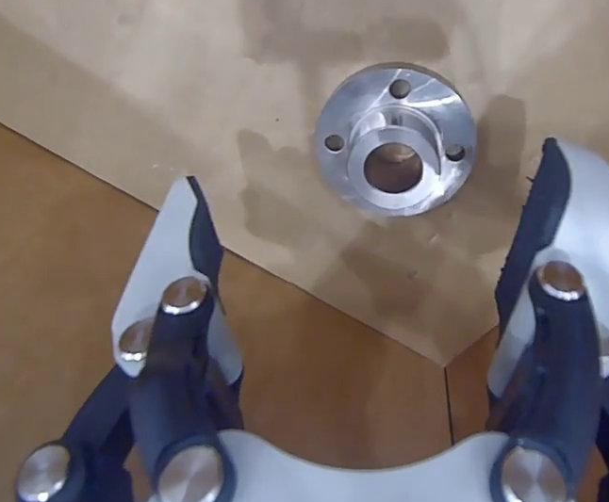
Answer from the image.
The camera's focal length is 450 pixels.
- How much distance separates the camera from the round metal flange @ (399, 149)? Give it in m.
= 0.148
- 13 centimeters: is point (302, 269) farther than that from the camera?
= yep
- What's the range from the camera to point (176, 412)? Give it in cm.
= 7.7
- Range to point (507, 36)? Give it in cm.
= 12.5
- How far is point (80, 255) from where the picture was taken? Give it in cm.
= 17.2
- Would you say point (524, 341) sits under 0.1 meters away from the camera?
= yep
